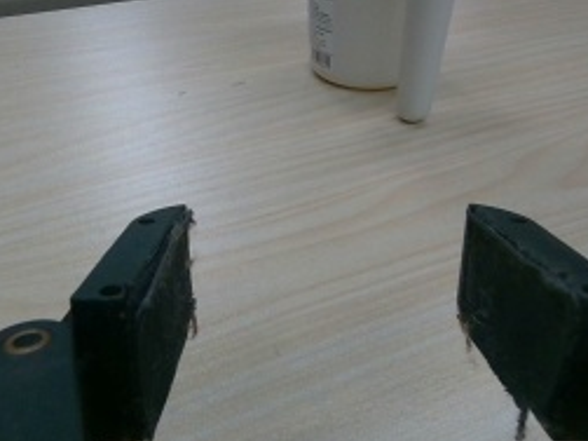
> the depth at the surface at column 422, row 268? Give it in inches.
7.1 inches
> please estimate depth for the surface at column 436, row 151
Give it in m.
0.239 meters
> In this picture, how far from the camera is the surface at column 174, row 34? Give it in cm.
36.8 centimeters
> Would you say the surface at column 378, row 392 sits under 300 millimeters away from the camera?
Yes
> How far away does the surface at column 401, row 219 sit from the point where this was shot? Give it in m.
0.201 meters
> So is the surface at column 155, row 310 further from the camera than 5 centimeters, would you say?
Yes
